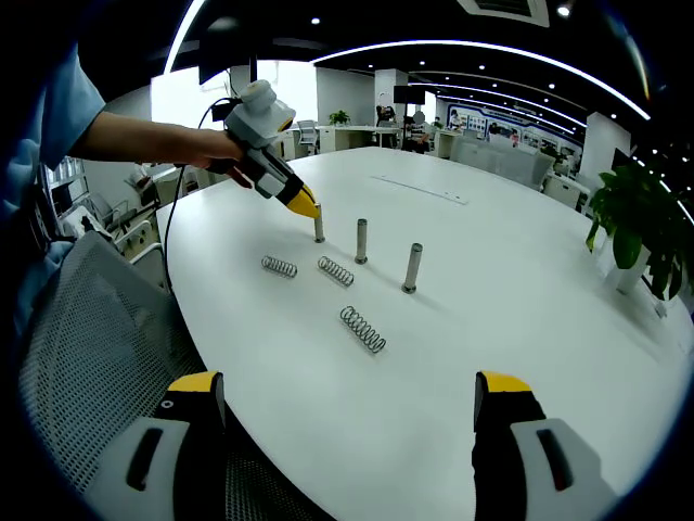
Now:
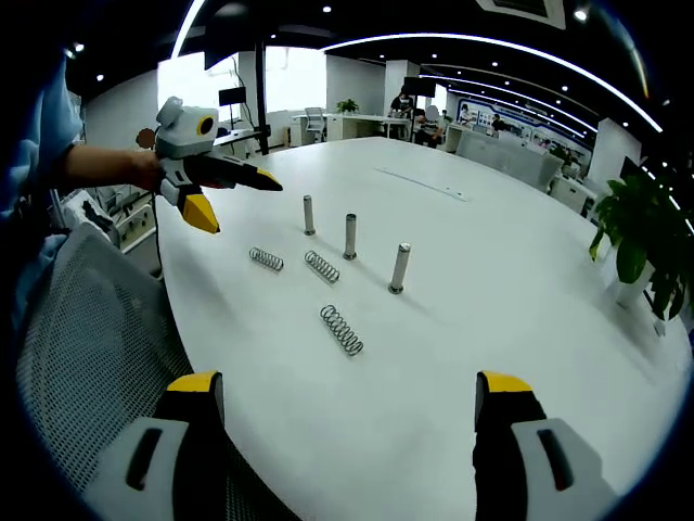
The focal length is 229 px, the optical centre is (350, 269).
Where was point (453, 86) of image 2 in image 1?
[442, 92]
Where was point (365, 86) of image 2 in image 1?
[355, 96]
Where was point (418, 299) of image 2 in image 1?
[431, 297]
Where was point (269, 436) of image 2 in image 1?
[298, 439]
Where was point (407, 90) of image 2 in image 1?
[397, 99]
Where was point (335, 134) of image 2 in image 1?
[328, 145]
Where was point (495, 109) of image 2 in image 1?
[483, 112]
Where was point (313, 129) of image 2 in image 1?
[306, 142]
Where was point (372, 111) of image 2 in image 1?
[363, 121]
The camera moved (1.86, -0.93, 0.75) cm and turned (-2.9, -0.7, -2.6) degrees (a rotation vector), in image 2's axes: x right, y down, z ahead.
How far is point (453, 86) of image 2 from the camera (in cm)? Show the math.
In image 1: (442, 92)
Lens distortion: too large to triangulate
Estimated depth ≈ 459.2 cm
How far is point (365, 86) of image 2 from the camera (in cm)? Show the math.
In image 1: (355, 96)
Lens distortion: too large to triangulate
Estimated depth ≈ 440.4 cm
